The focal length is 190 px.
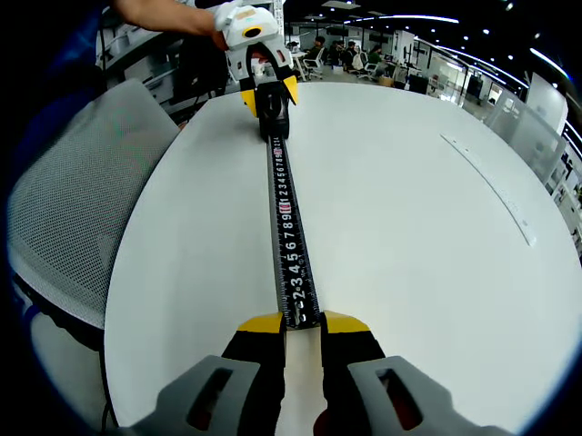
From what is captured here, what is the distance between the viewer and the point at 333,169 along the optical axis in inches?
8.81

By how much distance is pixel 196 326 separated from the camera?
0.394 feet

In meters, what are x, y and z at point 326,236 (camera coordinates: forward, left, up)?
(0.167, -0.025, -0.012)

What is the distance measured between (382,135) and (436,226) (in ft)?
0.63

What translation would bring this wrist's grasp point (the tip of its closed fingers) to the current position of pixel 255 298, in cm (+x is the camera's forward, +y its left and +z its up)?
(1.0, 3.6, 0.5)

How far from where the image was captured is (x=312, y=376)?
0.10 meters

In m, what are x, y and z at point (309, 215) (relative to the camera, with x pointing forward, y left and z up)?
(0.181, -0.011, 0.007)

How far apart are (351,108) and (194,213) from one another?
1.254 ft

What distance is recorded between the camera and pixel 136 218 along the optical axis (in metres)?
0.19

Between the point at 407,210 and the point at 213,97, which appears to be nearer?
the point at 407,210

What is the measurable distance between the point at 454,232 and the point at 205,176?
31.0 cm

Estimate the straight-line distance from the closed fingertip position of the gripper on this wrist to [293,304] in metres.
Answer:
0.02

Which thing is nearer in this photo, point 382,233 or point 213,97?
point 382,233

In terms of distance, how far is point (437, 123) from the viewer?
1.176 feet

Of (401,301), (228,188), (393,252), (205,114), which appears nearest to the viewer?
(401,301)

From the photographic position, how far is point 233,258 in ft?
0.52

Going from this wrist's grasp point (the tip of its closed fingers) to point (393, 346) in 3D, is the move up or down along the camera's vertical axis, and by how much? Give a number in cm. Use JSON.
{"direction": "down", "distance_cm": 2.8}

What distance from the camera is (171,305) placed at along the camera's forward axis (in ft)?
0.42

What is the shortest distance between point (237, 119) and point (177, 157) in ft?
0.50

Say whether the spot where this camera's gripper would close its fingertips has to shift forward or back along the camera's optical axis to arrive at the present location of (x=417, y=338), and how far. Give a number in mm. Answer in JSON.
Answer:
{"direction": "back", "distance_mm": 19}

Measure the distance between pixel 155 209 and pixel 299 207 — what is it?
0.18 meters

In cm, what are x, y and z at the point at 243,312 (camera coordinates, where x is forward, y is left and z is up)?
(12.9, 4.1, -6.6)

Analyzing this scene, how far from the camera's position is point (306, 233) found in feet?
0.55

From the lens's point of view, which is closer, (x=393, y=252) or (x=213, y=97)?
(x=393, y=252)

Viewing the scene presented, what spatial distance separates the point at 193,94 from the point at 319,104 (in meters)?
0.98

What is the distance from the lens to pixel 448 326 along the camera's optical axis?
10.6 centimetres

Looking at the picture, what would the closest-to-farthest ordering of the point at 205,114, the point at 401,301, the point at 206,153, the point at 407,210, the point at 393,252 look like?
the point at 401,301
the point at 393,252
the point at 407,210
the point at 206,153
the point at 205,114
